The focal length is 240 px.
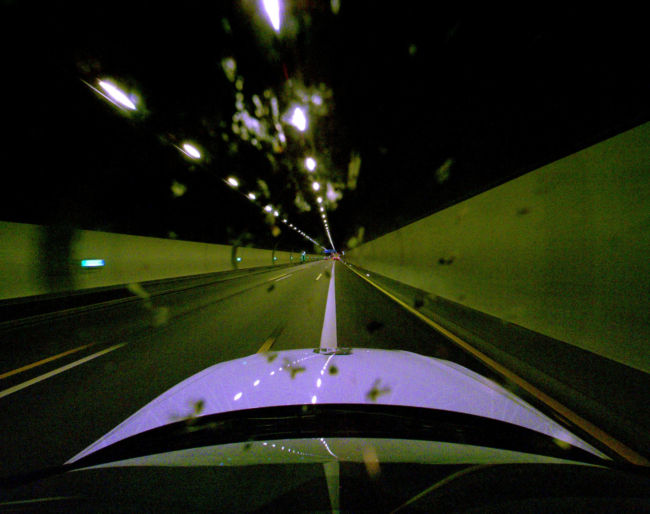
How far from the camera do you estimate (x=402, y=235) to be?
13.8 m

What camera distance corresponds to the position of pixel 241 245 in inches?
1295

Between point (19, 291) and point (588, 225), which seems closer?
point (588, 225)

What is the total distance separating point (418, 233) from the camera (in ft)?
36.6

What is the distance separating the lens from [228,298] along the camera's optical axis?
9.32 meters

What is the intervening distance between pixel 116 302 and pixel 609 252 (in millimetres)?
12271

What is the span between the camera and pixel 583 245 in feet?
12.7

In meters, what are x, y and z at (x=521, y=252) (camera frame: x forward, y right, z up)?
(5.14, 4.06, 0.07)

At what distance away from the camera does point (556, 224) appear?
4331 mm

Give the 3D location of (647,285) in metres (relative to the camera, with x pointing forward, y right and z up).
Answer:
(3.03, 3.97, -0.37)

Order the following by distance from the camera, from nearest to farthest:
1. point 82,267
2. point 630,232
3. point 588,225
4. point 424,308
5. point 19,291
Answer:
point 630,232, point 588,225, point 424,308, point 19,291, point 82,267

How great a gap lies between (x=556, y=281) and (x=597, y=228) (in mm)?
1062

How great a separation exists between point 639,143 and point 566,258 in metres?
1.82

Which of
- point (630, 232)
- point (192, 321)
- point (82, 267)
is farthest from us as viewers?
point (82, 267)

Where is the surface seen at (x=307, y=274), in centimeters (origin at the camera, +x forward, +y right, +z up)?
(2215, -201, -170)

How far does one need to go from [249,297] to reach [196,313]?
2819 mm

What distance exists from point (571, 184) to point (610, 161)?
0.59 metres

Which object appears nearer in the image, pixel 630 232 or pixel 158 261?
pixel 630 232

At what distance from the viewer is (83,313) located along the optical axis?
7089 mm

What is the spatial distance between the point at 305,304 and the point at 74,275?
1245 centimetres

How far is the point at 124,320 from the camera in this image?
20.6 feet

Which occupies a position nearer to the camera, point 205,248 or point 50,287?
point 50,287

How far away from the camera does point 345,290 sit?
1105 cm
